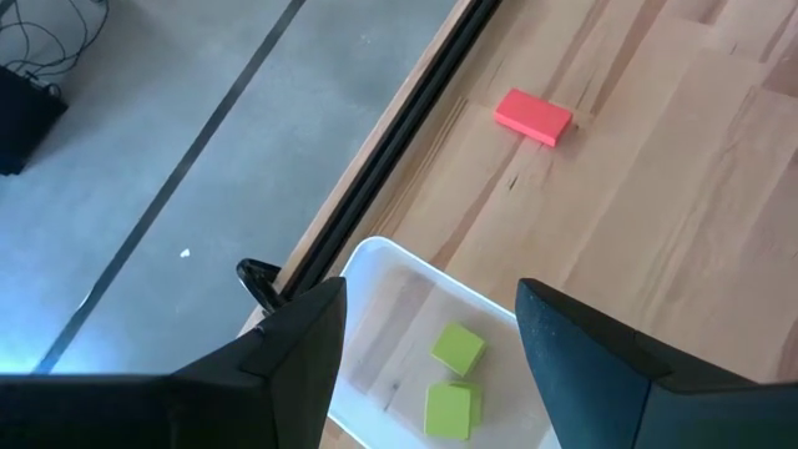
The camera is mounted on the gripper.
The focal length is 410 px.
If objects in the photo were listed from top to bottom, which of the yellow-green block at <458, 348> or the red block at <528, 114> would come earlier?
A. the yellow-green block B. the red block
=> B
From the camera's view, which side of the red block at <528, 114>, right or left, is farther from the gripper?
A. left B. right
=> B
